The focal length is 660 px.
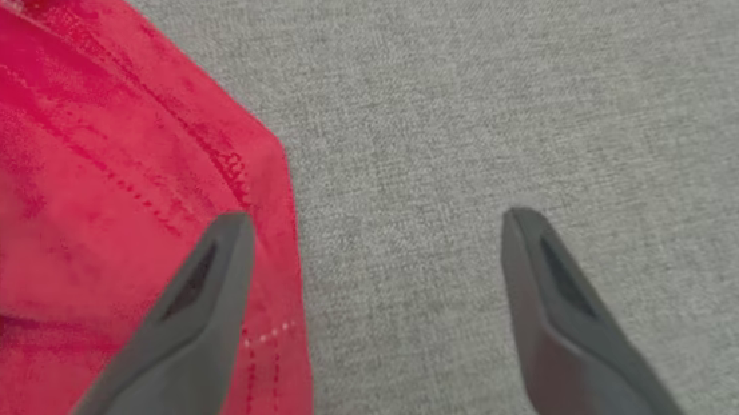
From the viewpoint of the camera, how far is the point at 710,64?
6.40 inches

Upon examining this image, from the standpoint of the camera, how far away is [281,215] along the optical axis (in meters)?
0.136

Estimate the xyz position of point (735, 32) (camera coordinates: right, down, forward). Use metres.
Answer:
(0.095, -0.045, 0.166)

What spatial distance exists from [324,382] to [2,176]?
0.236 feet

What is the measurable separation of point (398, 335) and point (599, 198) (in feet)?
0.182

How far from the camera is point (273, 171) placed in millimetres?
137

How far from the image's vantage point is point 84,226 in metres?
0.119

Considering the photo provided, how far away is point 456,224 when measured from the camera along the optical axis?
5.78 inches

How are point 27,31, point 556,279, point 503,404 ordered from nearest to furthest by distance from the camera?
1. point 556,279
2. point 27,31
3. point 503,404

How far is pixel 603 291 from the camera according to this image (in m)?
0.147

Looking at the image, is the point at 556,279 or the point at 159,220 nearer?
the point at 556,279

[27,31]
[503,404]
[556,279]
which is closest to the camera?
[556,279]

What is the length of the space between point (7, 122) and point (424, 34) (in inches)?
3.65

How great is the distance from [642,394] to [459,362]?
2.58 inches

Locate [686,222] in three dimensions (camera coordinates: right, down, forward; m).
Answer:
(0.072, 0.003, 0.153)

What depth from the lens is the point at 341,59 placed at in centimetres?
15.4

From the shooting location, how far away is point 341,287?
141 millimetres

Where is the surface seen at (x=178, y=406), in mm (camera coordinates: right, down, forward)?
(-22, 23, 78)

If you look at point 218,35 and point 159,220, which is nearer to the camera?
point 159,220

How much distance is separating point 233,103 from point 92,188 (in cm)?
3.6

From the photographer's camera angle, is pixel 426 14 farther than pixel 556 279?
Yes

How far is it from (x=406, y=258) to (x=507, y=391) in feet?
0.110

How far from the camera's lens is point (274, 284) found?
5.15 inches
